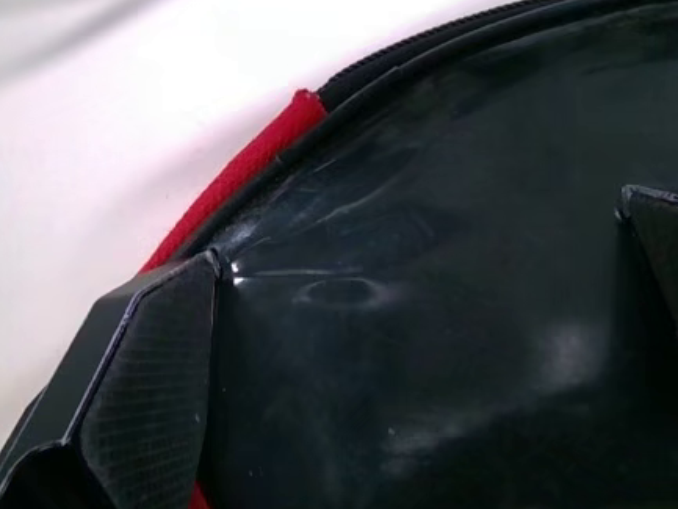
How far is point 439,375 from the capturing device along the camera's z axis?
0.300ft

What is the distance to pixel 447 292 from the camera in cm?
9.6

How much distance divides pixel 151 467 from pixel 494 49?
0.085 metres

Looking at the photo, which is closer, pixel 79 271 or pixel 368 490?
pixel 368 490

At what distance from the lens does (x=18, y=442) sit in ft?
0.190

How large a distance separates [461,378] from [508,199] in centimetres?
3.0

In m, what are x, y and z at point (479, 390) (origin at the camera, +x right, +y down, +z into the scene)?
(0.020, 0.019, 0.091)

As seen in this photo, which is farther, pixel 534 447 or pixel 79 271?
pixel 79 271

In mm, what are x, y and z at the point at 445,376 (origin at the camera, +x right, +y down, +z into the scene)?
(15, 18, 91)

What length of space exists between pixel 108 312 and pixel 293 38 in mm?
83

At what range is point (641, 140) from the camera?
0.334ft

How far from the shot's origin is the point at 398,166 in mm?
103

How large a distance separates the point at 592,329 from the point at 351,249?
0.124ft

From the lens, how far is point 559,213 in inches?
3.93

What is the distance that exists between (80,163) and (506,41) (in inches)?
3.36

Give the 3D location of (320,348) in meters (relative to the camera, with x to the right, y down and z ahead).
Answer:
(-0.003, 0.014, 0.093)

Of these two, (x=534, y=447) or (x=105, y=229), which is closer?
(x=534, y=447)

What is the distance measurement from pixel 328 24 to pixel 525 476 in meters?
0.098

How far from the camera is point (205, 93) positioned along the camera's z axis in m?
0.128

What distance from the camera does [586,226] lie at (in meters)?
0.099

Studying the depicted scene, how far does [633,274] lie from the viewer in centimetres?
9.5
